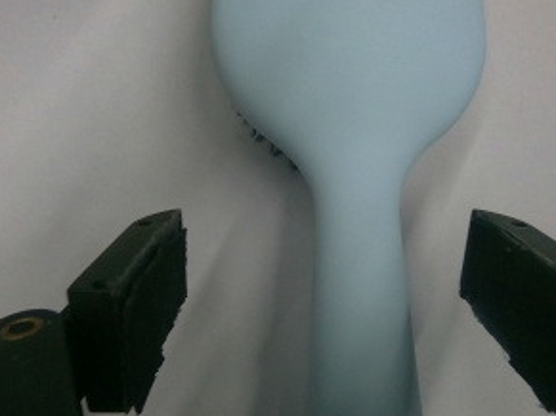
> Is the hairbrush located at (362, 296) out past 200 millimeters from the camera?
No
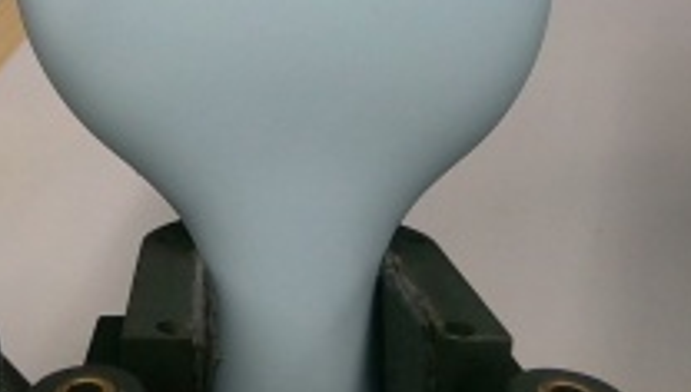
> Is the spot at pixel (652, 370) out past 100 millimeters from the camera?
Yes
